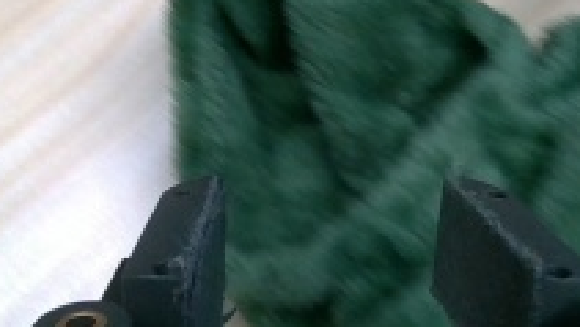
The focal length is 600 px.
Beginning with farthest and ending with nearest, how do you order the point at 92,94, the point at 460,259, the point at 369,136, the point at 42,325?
the point at 92,94
the point at 369,136
the point at 460,259
the point at 42,325

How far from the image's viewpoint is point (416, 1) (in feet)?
0.607

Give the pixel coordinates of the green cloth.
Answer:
(358, 119)

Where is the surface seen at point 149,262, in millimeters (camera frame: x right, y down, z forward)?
(-18, 13, 76)

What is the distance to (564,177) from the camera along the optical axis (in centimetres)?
15.7

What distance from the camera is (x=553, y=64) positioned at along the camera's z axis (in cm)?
17.8

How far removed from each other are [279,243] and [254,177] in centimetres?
2.3

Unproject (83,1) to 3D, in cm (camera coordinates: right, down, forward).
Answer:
(-8.0, -6.3, 23.3)

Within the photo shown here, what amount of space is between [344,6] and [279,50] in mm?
26

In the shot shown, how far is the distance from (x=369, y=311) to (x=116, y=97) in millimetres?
119

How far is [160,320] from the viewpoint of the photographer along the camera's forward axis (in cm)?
7.3

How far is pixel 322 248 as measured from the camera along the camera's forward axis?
15.8cm

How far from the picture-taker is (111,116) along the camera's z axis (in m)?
0.209

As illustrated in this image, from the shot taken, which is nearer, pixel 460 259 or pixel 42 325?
pixel 42 325

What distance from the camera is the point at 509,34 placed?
17.8 cm

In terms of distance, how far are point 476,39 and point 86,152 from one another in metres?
0.131

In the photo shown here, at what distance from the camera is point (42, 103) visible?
0.209m

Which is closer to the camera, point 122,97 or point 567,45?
point 567,45
